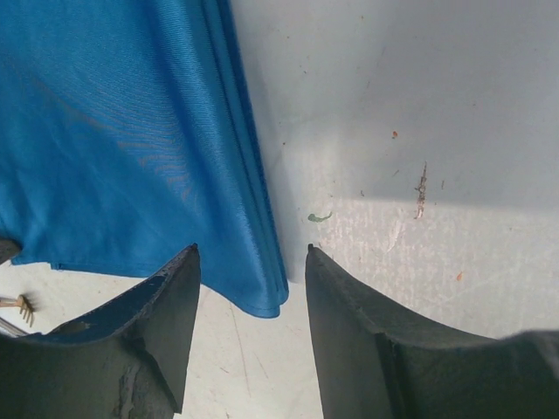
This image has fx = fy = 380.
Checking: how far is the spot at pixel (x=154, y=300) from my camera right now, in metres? 0.088 m
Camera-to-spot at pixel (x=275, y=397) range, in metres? 0.260 m
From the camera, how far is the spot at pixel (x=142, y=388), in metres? 0.070 m
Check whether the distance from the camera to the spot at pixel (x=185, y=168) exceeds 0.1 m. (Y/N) Y
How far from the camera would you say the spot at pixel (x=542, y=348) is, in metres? 0.034 m
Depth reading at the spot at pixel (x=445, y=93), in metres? 0.131 m
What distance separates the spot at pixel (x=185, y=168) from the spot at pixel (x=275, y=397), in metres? 0.174 m
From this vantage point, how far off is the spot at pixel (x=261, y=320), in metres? 0.228 m
